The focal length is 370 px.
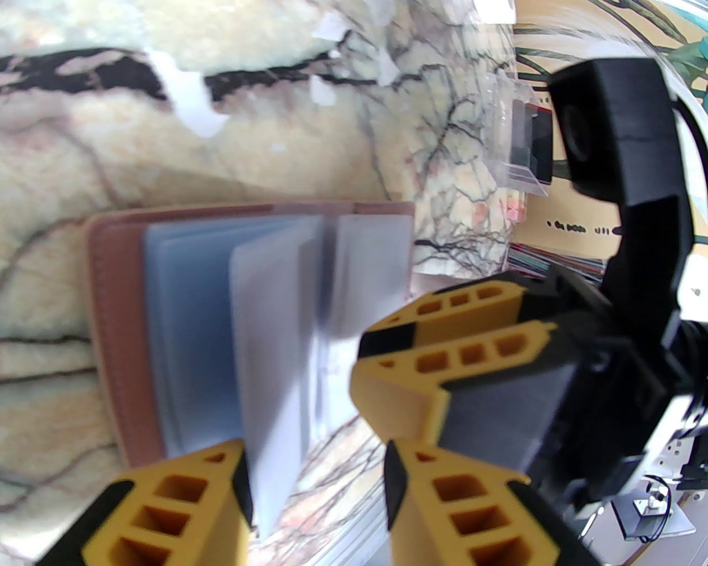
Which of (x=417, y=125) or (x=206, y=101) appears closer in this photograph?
(x=206, y=101)

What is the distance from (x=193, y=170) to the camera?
0.298 ft

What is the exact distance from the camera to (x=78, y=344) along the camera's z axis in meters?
0.072

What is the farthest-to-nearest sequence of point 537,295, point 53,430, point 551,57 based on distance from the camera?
point 551,57, point 537,295, point 53,430

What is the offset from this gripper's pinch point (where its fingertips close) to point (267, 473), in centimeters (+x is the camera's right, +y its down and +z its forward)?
(-1.1, 1.4, 0.4)

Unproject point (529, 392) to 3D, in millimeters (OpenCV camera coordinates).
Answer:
(53, 30, 78)

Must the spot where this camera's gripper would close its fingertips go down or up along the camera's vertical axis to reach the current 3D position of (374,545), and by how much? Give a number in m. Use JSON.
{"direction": "down", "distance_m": 0.233}

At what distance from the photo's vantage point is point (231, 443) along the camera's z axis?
84 mm

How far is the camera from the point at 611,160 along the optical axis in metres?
0.072

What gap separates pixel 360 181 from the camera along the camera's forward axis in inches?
6.07

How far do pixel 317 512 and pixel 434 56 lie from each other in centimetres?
29.2

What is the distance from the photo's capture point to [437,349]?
0.329ft

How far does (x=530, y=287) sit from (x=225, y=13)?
0.445ft

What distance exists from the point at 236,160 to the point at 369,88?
0.270 feet

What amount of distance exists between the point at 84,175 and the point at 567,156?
14.4 cm

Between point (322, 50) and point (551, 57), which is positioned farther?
point (551, 57)

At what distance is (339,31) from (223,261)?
106 mm

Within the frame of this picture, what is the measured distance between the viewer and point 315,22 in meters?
0.113

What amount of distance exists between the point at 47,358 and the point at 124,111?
6.0 cm

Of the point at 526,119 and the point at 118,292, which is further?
the point at 526,119

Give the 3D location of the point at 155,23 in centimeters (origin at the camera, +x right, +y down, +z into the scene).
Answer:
(-4.2, -6.3, 6.9)

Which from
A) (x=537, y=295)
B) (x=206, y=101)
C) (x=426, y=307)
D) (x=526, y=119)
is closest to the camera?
(x=206, y=101)

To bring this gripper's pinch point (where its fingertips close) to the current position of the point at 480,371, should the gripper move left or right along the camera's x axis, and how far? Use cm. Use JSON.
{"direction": "right", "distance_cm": 4.6}

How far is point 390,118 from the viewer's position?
0.167 meters

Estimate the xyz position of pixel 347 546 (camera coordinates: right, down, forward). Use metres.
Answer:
(0.022, 0.227, 0.238)

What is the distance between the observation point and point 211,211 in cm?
9.4

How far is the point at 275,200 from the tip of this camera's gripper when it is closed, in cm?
7.4
